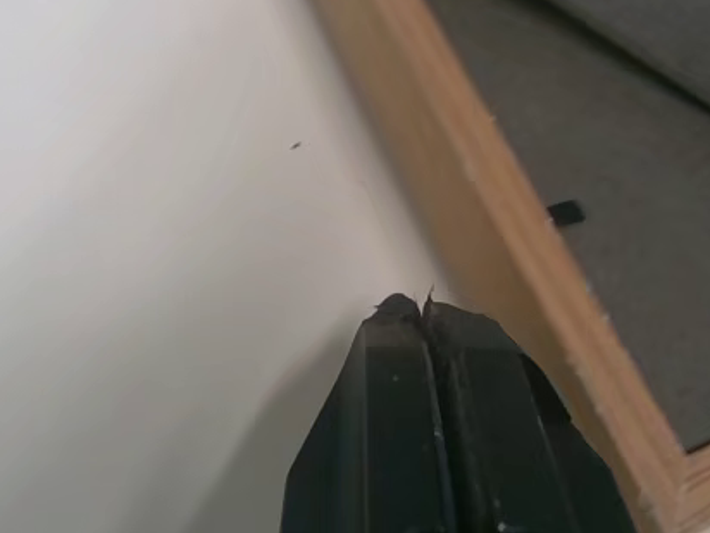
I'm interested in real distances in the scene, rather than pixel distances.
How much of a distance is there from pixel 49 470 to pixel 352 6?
0.307ft

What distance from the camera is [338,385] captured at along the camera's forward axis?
0.252ft

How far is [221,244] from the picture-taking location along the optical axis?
0.393 feet

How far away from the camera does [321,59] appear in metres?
0.143

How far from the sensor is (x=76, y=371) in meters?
0.106

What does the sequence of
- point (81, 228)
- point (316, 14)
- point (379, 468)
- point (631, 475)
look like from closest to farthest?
1. point (379, 468)
2. point (631, 475)
3. point (81, 228)
4. point (316, 14)

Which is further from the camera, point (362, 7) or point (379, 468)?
point (362, 7)

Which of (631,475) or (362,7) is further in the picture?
(362,7)

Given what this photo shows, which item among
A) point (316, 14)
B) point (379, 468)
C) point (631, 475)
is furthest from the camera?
point (316, 14)

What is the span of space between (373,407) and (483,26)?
80 mm

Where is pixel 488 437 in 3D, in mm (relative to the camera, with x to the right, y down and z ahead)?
(13, 16, 65)

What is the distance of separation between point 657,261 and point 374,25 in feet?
0.205

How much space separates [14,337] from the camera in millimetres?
107

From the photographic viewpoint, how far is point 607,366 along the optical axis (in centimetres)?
9.5

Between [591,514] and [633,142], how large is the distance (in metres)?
0.077

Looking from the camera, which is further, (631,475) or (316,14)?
(316,14)

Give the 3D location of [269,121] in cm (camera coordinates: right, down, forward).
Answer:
(-1.7, -2.8, 13.4)

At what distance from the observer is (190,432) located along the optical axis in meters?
0.104

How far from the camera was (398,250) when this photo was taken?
0.413 feet

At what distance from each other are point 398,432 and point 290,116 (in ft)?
0.280

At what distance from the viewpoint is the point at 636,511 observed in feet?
0.281

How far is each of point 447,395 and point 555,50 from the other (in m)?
0.079

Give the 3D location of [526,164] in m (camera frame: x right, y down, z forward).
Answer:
(0.028, -0.016, 0.109)
